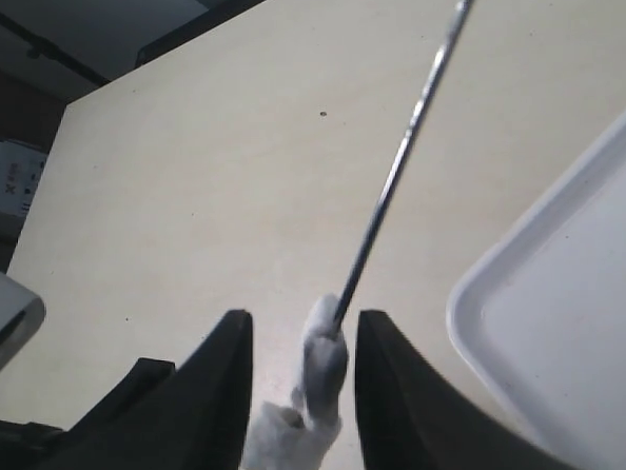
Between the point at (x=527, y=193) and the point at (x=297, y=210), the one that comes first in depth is the point at (x=527, y=193).
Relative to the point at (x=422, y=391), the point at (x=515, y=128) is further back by 242 mm.
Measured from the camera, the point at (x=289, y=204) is 447 mm away.
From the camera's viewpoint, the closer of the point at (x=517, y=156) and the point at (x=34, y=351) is the point at (x=517, y=156).
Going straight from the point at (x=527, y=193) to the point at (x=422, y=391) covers 253 mm.
